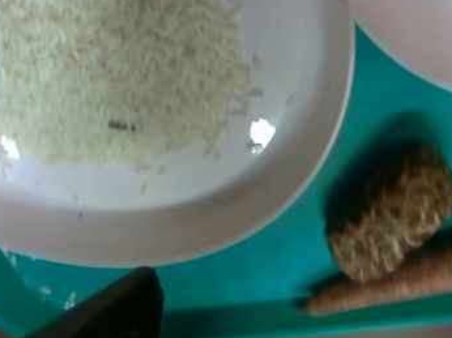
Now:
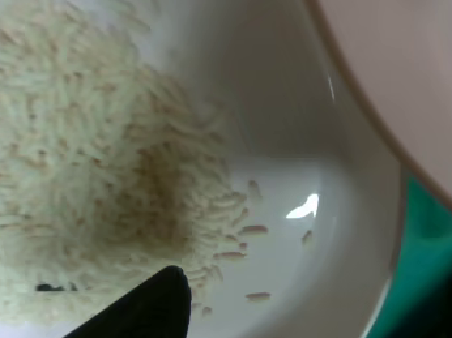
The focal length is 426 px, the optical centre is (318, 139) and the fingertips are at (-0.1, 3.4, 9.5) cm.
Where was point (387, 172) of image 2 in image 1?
[342, 34]
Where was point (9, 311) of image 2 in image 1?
[78, 151]
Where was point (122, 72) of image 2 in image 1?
out of view
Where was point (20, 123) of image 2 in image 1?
[109, 6]
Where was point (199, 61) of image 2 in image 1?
out of view
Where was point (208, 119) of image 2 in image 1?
[229, 12]
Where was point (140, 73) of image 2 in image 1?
out of view
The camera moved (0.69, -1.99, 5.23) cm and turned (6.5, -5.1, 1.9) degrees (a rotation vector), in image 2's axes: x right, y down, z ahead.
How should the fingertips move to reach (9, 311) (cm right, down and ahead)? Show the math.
Match in image 1: (78, 151)
Lens distortion: small
Corrected for the turn = (78, 151) rotated by (-6.5, 5.1, -1.9) degrees = (125, 205)
Shift in x = 125 − 9 = 116 px
Pixels from centre = 125 − 318 = -193 px
Depth = (focal length × move right − pixels from centre × move ahead) ÷ shift = (426 × 0.69 − (-193) × 5.23) ÷ 116 = (293.94 − (-1009.39)) ÷ 116 = 1303.33 ÷ 116 = 11.2 cm
Right of the camera = (x − centre x) × depth ÷ focal length = (9 − 318) × 11.2 ÷ 426 = -8.1 cm
Down from the camera = (y − centre y) × depth ÷ focal length = (311 − 139) × 11.2 ÷ 426 = 4.5 cm
Offset = (right, down, depth) − fingertips = (-8.1, 4.5, 11.2) − (-0.1, 3.4, 9.5) = (-8.0, 1.1, 1.7) cm
If I closed now, would that point be between the fingertips? no
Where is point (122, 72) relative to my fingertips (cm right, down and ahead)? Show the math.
Match in image 1: out of view, so can't triangulate
Estimated depth ≈ 8.4 cm
Right of the camera = (x − centre x) × depth ÷ focal length = (122 − 318) × 8.4 ÷ 426 = -3.9 cm
Down from the camera = (y − centre y) × depth ÷ focal length = (72 − 139) × 8.4 ÷ 426 = -1.3 cm
Offset = (right, down, depth) − fingertips = (-3.9, -1.3, 8.4) − (-0.1, 3.4, 9.5) = (-3.8, -4.7, -1.1) cm
If I closed now, would that point be between the fingertips? no
